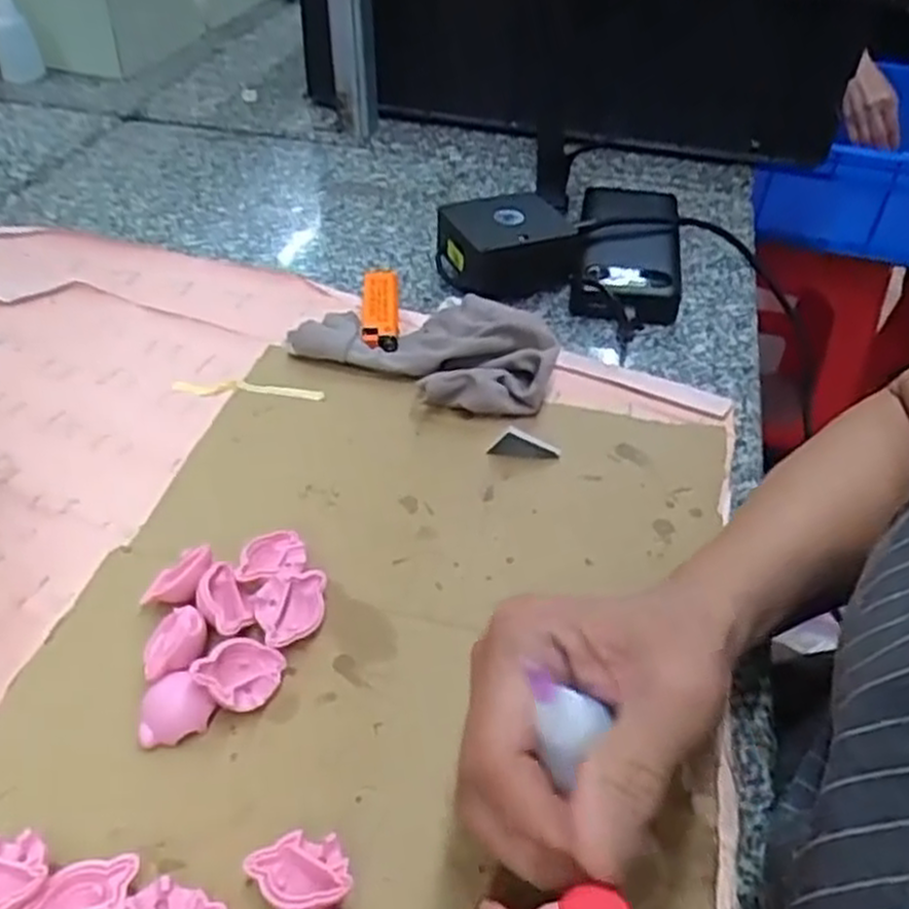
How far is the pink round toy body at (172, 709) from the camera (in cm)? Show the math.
Opposite edges: (175, 671), (175, 745)
Actual size ≈ 2.9 cm
Apparent size = 745 - 671 = 74 px
Focal length ≈ 810 px
Depth = focal length × actual size / apparent size = 810 × 2.9 / 74 = 31.7 cm
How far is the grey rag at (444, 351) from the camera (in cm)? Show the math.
Opposite edges: (291, 330), (540, 408)
Actual size ≈ 15.4 cm
Apparent size = √((540 - 291)² + (408 - 330)²) = 261 px
Depth = focal length × actual size / apparent size = 810 × 15.4 / 261 = 47.8 cm
